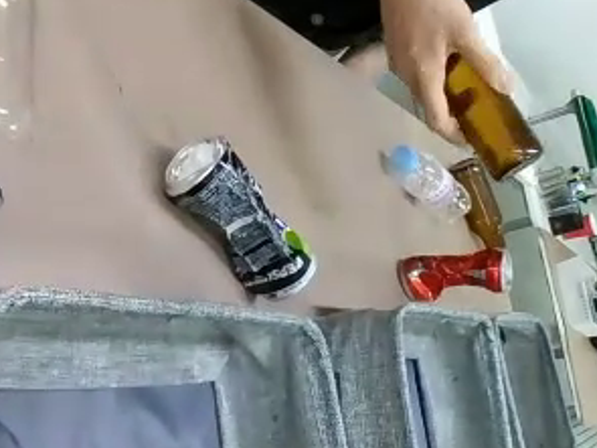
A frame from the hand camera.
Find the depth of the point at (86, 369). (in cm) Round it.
41 centimetres

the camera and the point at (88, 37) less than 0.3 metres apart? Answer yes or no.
no

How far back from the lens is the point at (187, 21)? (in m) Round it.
0.62 metres

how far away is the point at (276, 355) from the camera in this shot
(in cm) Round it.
51 centimetres

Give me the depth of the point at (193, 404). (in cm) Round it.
48 centimetres

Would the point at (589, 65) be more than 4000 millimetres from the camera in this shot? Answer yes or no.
no

